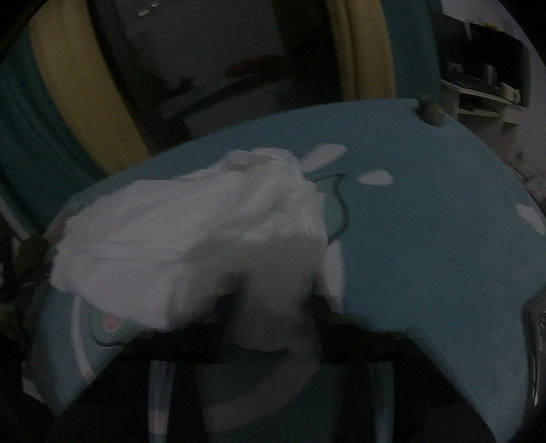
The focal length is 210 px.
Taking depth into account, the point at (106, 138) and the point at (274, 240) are six hundred nine millimetres apart.
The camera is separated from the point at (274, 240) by one hundred forty-three millimetres.
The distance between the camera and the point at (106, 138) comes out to four hundred twenty-seven millimetres.
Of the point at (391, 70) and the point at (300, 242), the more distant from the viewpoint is the point at (391, 70).
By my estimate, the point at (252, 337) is one hundred thirteen millimetres from the camera.
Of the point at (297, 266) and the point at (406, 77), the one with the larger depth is the point at (406, 77).
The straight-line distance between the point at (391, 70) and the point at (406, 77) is one hundred five millimetres.
